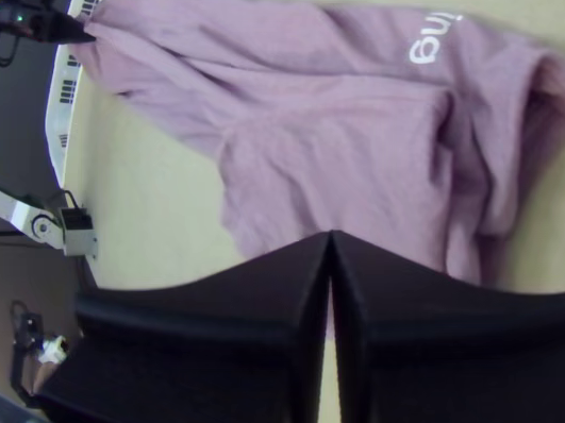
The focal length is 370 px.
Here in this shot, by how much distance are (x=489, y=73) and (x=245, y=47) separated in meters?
0.18

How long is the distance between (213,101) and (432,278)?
0.24 metres

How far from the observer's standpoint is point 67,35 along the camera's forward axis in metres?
0.43

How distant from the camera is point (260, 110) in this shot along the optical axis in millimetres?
235

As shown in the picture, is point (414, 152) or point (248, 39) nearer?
point (414, 152)

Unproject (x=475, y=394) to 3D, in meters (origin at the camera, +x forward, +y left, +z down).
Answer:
(0.034, -0.021, 0.023)

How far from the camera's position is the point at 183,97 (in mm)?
327

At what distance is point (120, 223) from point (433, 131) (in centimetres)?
44.9

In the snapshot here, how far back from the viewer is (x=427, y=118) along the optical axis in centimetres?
14.7

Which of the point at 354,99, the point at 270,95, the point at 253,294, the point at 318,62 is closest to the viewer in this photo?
the point at 253,294

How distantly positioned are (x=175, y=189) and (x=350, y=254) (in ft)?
0.98

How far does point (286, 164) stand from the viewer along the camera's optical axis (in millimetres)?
220

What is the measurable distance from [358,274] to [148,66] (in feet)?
1.28

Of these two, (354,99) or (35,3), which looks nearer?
(354,99)

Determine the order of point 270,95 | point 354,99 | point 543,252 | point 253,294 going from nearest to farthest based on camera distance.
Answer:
point 253,294
point 543,252
point 354,99
point 270,95

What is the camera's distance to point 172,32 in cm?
33.4

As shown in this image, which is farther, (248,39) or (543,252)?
(248,39)

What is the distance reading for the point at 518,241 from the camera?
143 mm

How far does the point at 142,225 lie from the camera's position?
1.393ft

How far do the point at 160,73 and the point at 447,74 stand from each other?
1.005ft

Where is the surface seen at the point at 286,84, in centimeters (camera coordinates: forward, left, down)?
(21.3, -0.2, -7.7)

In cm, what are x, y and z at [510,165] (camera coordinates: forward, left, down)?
(13.0, -9.4, -1.6)

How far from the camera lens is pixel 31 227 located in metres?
0.51
